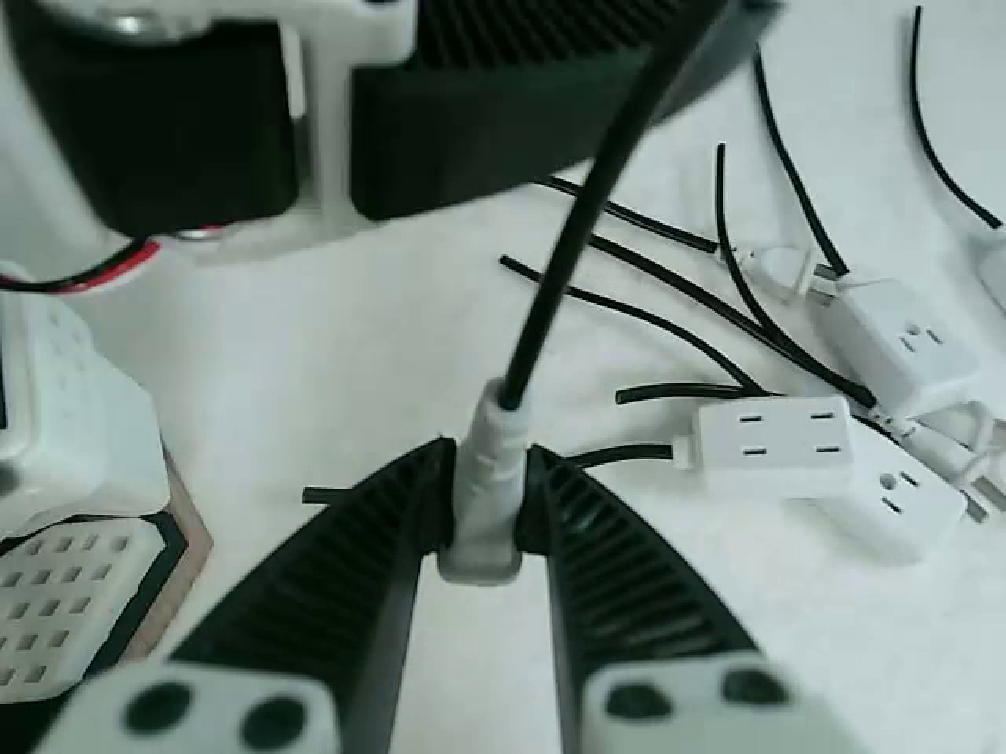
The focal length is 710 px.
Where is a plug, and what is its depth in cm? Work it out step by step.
Position in the image: (480, 533)
Edge pixels: (455, 477), (523, 487)
Size in the image = sqrt((523 - 455)**2 + (487 - 477)**2) = 69 px
Real size ~ 1.2 cm
Depth = focal length * real size / size in the image = 710 * 1.2 / 69 = 12.3 cm
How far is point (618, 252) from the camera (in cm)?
28.4
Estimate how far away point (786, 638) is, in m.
0.23
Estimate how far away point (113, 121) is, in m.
0.07
